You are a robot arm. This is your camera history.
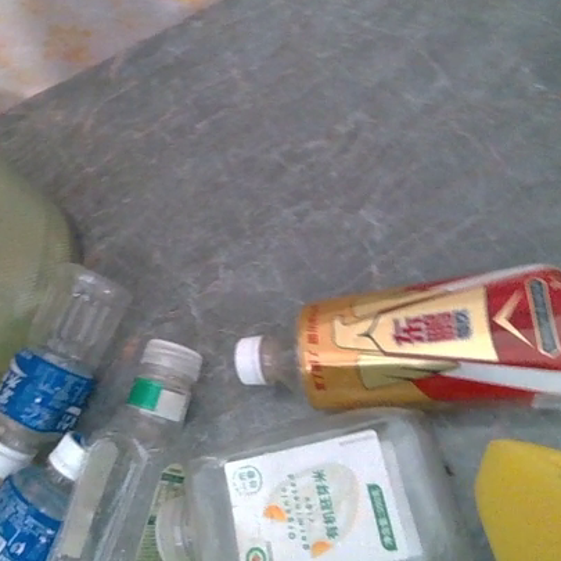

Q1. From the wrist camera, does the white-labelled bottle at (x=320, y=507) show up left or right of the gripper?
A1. Confirmed: right.

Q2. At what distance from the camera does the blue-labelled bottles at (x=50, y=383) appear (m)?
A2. Close to 0.382 m.

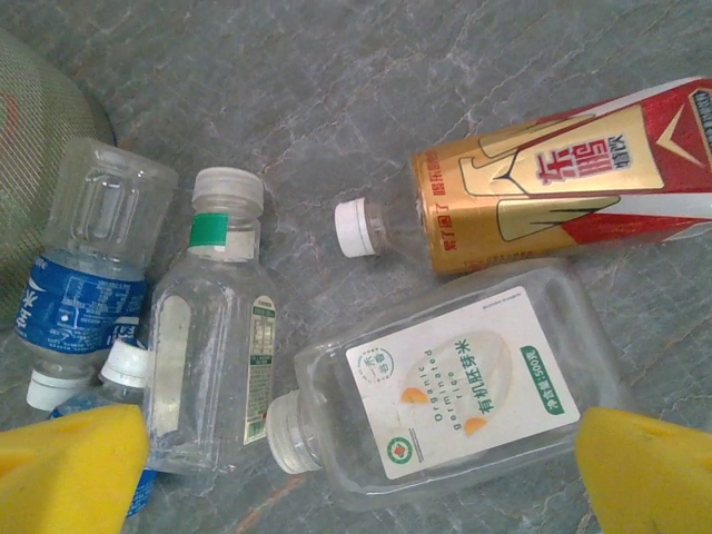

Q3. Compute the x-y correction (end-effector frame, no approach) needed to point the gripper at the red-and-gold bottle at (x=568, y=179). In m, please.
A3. The offset is 0.088 m right and 0.024 m up.

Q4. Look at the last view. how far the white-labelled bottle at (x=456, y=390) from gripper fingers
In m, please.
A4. About 0.110 m.

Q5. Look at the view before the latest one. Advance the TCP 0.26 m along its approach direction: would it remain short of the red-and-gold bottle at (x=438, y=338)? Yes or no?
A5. No

